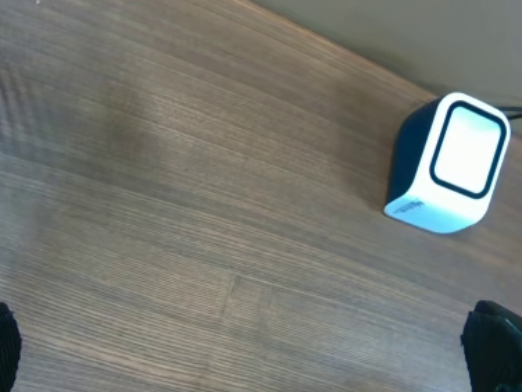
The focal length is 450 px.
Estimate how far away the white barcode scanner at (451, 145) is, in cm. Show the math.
Physical size ≈ 13.9 cm
Edges: (425, 228), (467, 95)
Size in the image = √((467 - 425)² + (228 - 95)²) = 139 px
Distance = focal length × physical size / size in the image = 450 × 13.9 / 139 = 45.0 cm
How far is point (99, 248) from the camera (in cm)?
37.0
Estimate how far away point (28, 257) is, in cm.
35.0
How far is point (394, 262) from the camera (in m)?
0.459
